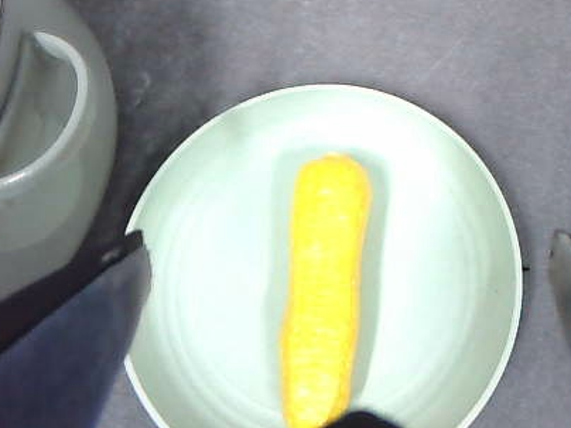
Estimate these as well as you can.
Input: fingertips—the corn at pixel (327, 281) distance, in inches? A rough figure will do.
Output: about 7 inches
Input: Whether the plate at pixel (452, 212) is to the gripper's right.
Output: yes
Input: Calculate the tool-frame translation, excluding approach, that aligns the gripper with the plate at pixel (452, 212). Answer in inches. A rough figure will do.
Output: right 2 inches, then down 4 inches
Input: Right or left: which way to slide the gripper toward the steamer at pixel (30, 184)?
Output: left
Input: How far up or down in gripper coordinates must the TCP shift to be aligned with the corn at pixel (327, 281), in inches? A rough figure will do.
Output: down 4 inches
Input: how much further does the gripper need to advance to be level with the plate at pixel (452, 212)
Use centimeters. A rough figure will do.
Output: about 18 centimeters
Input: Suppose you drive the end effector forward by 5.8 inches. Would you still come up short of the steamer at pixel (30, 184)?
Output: no
